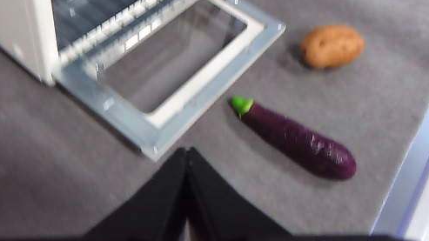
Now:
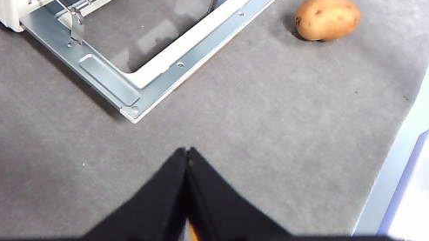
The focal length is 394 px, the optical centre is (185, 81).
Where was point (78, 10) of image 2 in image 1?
[101, 60]
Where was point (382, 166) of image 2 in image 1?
[391, 186]
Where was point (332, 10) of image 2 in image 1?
[335, 41]
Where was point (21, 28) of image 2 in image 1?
[53, 79]
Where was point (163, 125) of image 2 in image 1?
hidden
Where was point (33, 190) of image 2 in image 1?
[69, 223]
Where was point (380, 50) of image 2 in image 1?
[387, 72]
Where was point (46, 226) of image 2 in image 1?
out of view
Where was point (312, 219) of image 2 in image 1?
hidden
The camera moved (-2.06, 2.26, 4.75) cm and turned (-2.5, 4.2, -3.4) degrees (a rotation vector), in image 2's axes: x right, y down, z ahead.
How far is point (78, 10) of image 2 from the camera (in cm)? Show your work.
Same point in image 1: (101, 60)
Lens distortion: small
Corrected for the turn = (101, 60) rotated by (2.5, -4.2, 3.4) degrees = (72, 36)
Disparity in y = 36 - 10 = 26 px
Pixels from centre = 36 - 81 = -45 px
Depth = (focal length · move down - pixels from centre · move ahead) / disparity = (394 · 2.26 - (-45) · 4.75) / 26 = (890.44 - (-213.75)) / 26 = 1104.19 / 26 = 42.5 cm
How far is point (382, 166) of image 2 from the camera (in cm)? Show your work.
Same point in image 1: (391, 186)
Lens distortion: small
Corrected for the turn = (391, 186) rotated by (2.5, -4.2, 3.4) degrees = (348, 175)
Disparity in x = 348 - 382 = -34 px
Pixels from centre = 348 - 185 = 163 px
Depth = (focal length · move right - pixels from centre · move ahead) / disparity = (394 · (-2.06) - 163 · 4.75) / (-34) = (-811.64 - 774.25) / (-34) = -1585.89 / (-34) = 46.6 cm
